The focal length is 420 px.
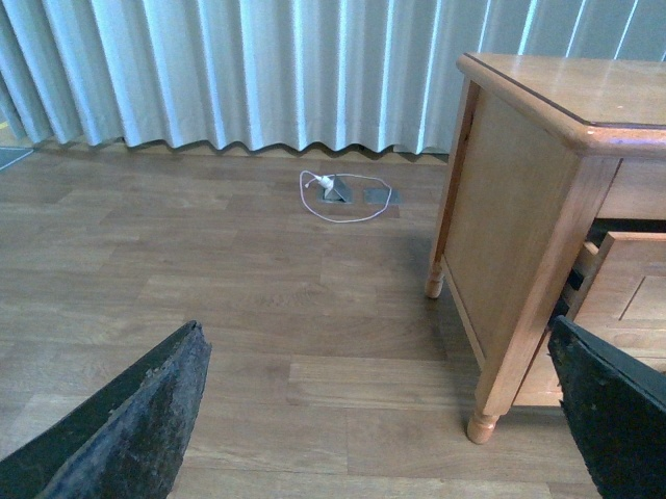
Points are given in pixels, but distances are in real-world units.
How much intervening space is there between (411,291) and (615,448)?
93.5 centimetres

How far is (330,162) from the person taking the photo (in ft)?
5.545

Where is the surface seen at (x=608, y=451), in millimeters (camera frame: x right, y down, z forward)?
(53, 38, 79)

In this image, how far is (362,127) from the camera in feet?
5.545

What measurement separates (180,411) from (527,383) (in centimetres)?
57.7

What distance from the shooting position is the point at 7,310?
903 millimetres

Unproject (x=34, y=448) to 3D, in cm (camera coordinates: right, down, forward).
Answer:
(-4.6, 3.0, 6.3)

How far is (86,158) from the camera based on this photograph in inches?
65.18

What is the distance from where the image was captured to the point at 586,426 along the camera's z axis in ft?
0.279

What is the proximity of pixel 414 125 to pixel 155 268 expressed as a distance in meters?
1.140

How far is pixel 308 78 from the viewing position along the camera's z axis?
1.549 m

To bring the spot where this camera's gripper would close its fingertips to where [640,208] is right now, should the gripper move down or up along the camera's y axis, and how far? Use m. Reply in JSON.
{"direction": "up", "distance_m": 0.065}

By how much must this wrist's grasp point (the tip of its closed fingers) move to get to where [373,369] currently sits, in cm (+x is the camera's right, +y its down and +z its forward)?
(6.7, 20.1, 69.3)

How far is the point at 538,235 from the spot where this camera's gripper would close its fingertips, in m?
0.409

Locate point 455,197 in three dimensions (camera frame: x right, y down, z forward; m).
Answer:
(0.235, -0.112, 0.796)

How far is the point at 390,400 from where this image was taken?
735 millimetres

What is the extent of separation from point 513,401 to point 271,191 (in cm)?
106.3

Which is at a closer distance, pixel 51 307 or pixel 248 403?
pixel 248 403

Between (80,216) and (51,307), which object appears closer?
(51,307)

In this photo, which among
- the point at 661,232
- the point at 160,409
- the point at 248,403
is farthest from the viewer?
the point at 248,403

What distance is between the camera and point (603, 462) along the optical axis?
81 mm

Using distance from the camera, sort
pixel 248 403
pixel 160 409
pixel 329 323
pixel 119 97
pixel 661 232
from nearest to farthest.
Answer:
pixel 160 409, pixel 661 232, pixel 248 403, pixel 329 323, pixel 119 97

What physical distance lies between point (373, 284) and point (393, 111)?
2.998ft

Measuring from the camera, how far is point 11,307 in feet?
2.996

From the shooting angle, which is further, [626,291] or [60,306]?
[60,306]

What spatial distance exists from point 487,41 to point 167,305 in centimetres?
137.9

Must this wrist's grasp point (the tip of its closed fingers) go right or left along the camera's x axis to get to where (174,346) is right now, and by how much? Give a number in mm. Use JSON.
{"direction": "left", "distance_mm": 43}
